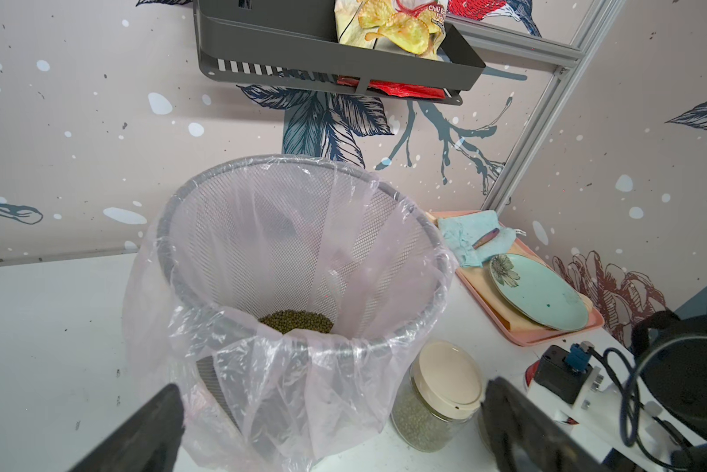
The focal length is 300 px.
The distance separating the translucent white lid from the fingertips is 306 millimeters.
